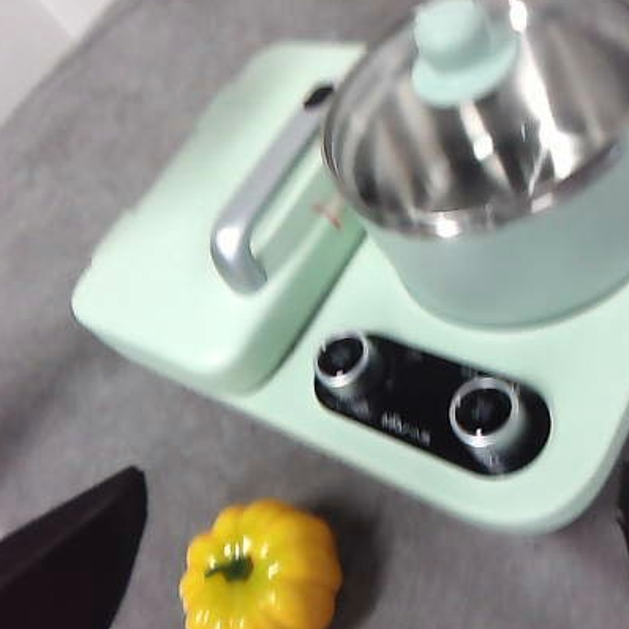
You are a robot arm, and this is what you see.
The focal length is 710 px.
Which side would I find the lid near 487,106 on relative to my fingers, left or right?
A. right
B. left
Answer: A.
If the hand keeps moving straight where it points, how far until the fingertips are level with the lid near 487,106?
A. 22.1 centimeters
B. 11.1 centimeters
C. 2.8 centimeters
D. 5.6 centimeters
Answer: A.
